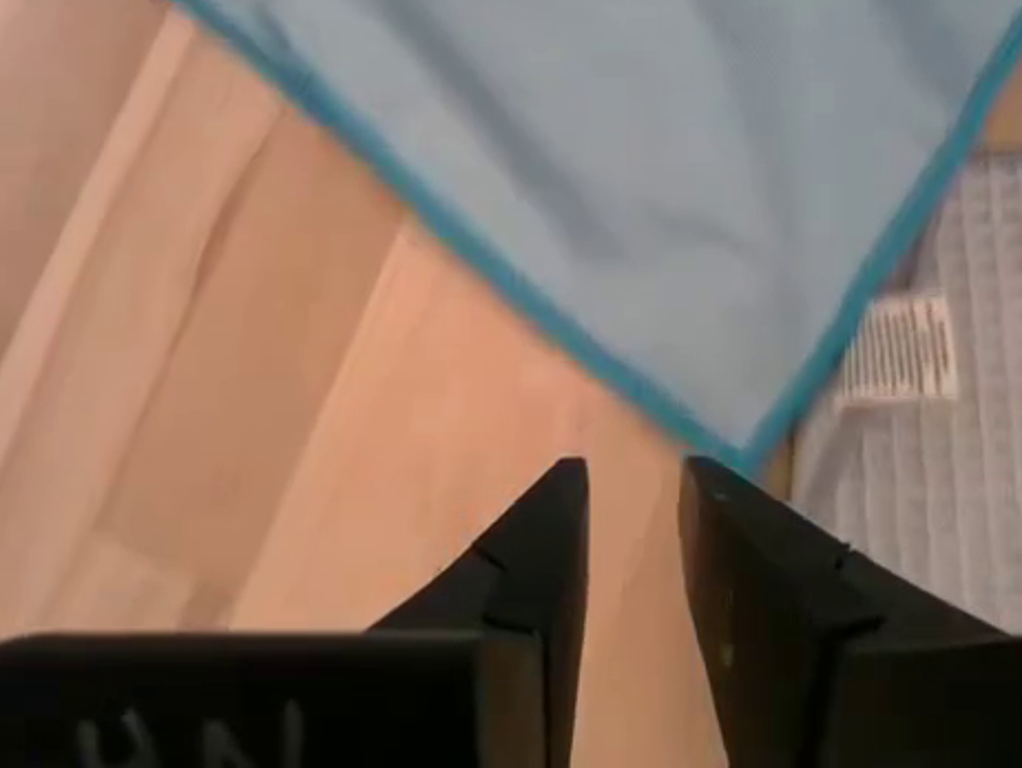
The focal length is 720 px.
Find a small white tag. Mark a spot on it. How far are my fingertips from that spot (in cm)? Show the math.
Where the fingertips would meet: pixel (627, 502), depth ≈ 11.0 cm
Small white tag: pixel (901, 361), depth ≈ 18.0 cm
Ahead = object depth − fingertip depth = 18.0 − 11.0 = 7.0 cm
Right of the fingertips ≈ 7.6 cm
Down from the fingertips ≈ -2.3 cm
Total distance = √(ahead² + right² + down²) = √(7.0² + 7.6² + (-2.3)²) = 10.6 cm
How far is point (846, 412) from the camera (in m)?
0.180
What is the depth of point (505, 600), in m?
0.064
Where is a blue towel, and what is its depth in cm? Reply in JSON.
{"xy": [671, 138], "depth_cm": 19.5}
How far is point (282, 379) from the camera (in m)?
0.194
